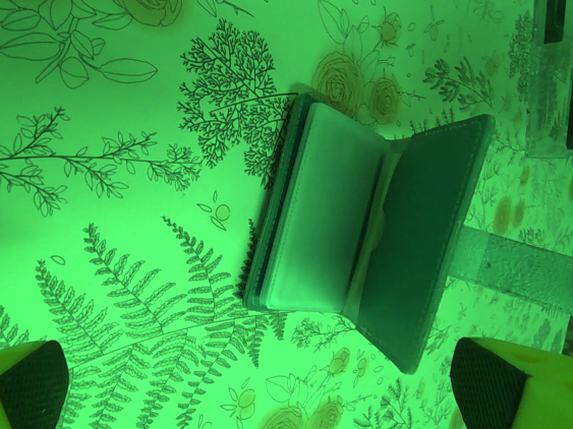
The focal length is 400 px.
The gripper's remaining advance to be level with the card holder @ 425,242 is 2.9 in.
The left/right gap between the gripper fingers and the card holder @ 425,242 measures 2.8 in right.
